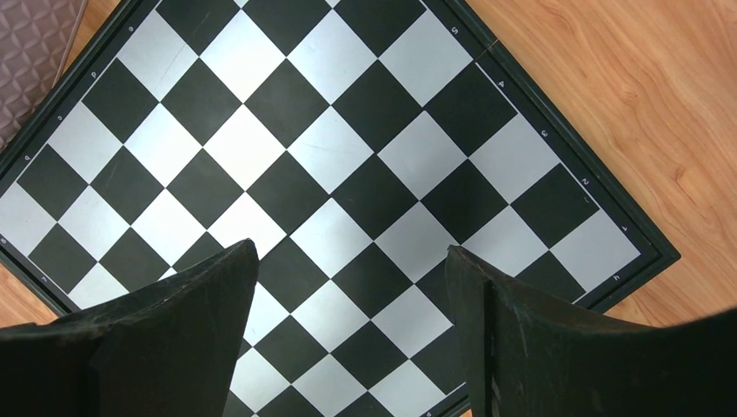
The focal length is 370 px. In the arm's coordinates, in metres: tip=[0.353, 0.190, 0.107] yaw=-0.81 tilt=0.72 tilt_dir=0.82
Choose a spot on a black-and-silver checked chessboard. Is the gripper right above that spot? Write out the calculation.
Black-and-silver checked chessboard: at (336, 129)
Going straight down, the gripper lands at: (362, 218)
Gap right in the image: about -0.013 m
Gap up in the image: about 0.051 m
Image right, in the arm's axes = (cos(yaw), sin(yaw)) = (cos(-0.81), sin(-0.81)) = (0.689, -0.724)
Image up, in the arm's axes = (-sin(yaw), cos(yaw)) = (0.724, 0.689)
Move = gap right * image right + gap up * image up = -0.013 * (0.689, -0.724) + 0.051 * (0.724, 0.689) = (0.028, 0.045) m
Target = tip + move = (0.353, 0.190) + (0.028, 0.045) = (0.381, 0.235) m
Distance to move = sqrt(0.028^2 + 0.045^2) = 0.053 m
Lined up (within 0.02 m)? 0.053 >= 0.02, so no
